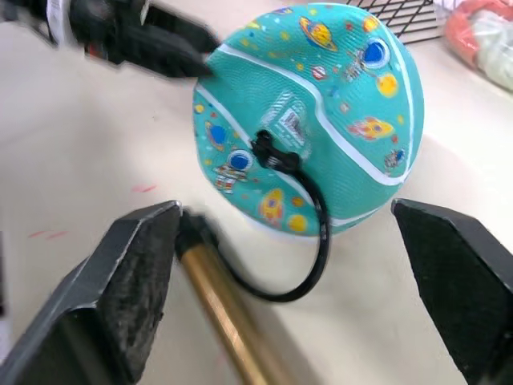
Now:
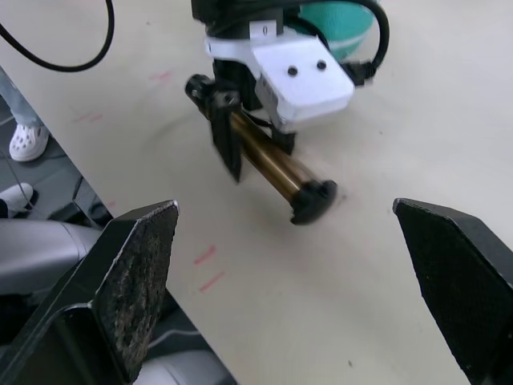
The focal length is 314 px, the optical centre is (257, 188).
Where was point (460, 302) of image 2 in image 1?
on the gripper
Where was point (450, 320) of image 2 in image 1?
on the gripper
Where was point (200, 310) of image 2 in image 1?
out of view
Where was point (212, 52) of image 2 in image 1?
hidden
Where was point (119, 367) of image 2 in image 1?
on the gripper
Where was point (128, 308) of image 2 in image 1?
on the gripper
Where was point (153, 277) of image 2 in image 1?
on the gripper
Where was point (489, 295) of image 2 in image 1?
on the gripper
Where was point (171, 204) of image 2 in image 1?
on the gripper
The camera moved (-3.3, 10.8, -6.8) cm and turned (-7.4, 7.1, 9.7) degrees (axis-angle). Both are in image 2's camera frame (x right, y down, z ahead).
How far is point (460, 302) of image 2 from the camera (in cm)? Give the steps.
Match in image 1: it moves with the camera, so can't triangulate
Estimated depth ≈ 7.0 cm
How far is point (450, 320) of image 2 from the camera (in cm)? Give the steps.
Match in image 1: it moves with the camera, so can't triangulate
Estimated depth ≈ 7.3 cm
